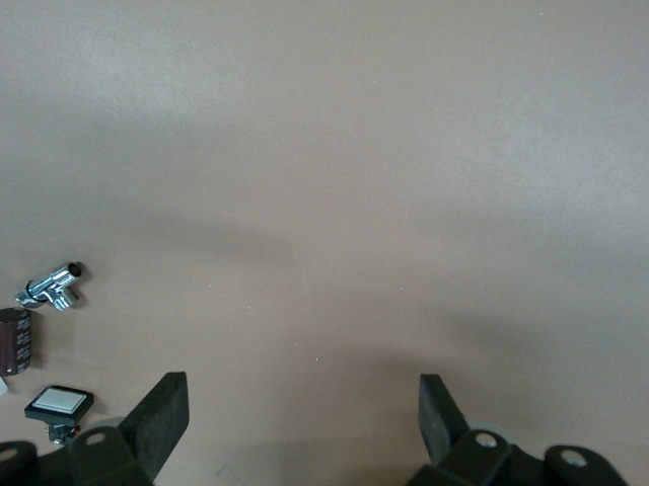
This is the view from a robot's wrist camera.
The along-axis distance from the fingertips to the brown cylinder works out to 207 millimeters.
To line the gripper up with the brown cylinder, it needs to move 290 millimeters to the left.
